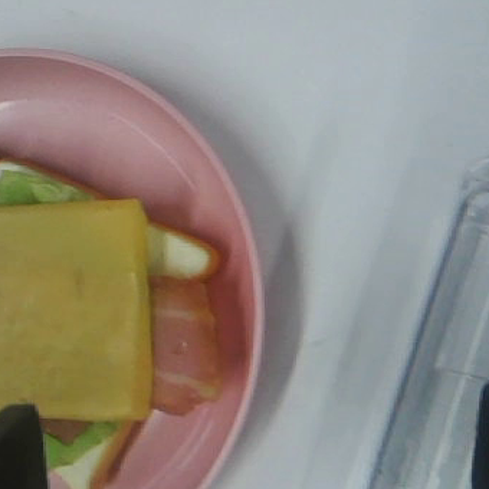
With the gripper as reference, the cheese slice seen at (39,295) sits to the left.
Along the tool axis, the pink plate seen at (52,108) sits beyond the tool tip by 8 in.
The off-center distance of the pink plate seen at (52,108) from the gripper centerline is 3 in left.
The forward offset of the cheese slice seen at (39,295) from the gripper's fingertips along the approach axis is 6 in.
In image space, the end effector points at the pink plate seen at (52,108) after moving up.
